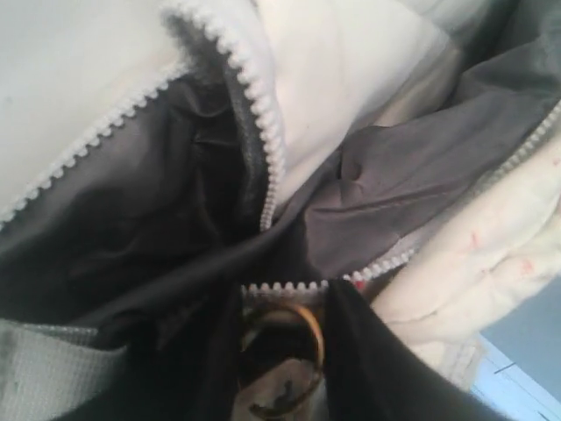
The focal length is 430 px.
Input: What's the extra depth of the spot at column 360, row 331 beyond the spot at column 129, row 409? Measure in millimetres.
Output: 27 millimetres, approximately.
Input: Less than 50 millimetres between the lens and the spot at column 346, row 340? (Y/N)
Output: N.
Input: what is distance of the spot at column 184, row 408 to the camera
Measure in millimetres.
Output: 61 millimetres from the camera.
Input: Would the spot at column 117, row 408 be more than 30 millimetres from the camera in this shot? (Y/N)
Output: Y.
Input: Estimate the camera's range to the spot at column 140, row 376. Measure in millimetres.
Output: The spot at column 140, row 376 sits about 71 millimetres away.
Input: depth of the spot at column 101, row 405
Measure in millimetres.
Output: It's roughly 62 millimetres from the lens.
